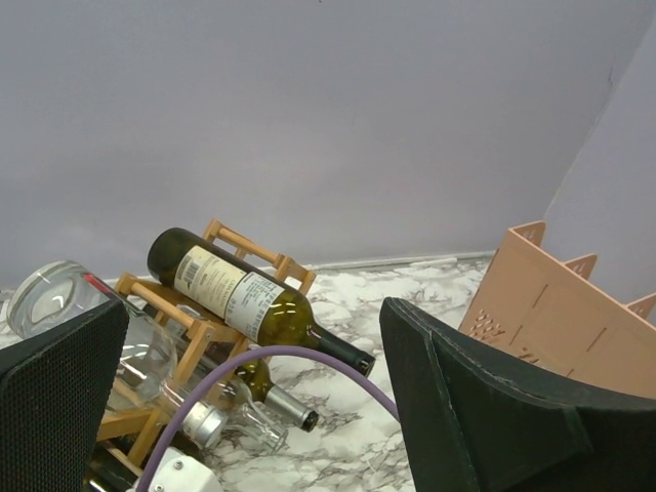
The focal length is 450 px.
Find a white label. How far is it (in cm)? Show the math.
Location: (256, 292)
Opposite edges: (237, 328), (265, 278)
Span in pixels = √((265 − 237)² + (328 − 278)²) = 57 px
True span ≈ 6.2 cm
Depth = focal length × true span ÷ span in pixels = 450 × 6.2 ÷ 57 = 48.9 cm
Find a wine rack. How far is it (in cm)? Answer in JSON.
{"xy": [141, 420], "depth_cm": 44.0}
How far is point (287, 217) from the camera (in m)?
0.863
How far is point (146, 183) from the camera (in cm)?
75.2
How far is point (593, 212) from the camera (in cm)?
92.0
